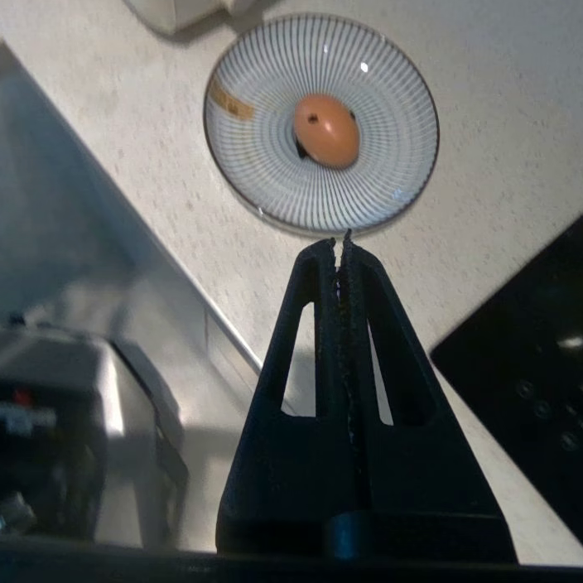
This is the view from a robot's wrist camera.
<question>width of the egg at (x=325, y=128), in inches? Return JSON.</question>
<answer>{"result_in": 1.9}</answer>
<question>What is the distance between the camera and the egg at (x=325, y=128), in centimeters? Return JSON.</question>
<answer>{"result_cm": 38.4}</answer>
